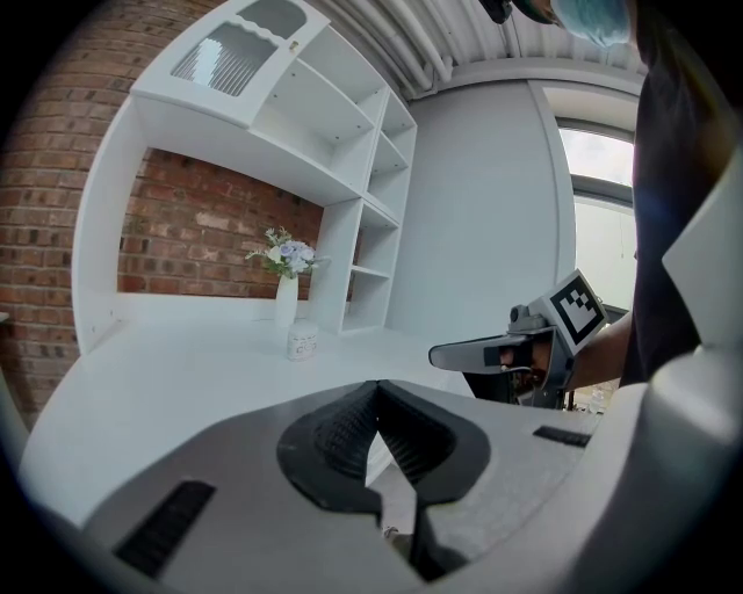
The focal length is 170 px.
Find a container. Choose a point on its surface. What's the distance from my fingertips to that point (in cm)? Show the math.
Where the fingertips would meet: pixel (385, 376), depth ≈ 11.0 cm
Container: pixel (303, 340), depth ≈ 38.2 cm
Ahead = object depth − fingertip depth = 38.2 − 11.0 = 27.2 cm
Right of the fingertips ≈ -17.0 cm
Down from the fingertips ≈ 5.0 cm
Distance = √(ahead² + right² + down²) = √(27.2² + (-17.0)² + 5.0²) = 32.5 cm
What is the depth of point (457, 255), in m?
0.985
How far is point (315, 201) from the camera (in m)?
0.666
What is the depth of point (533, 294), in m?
0.756
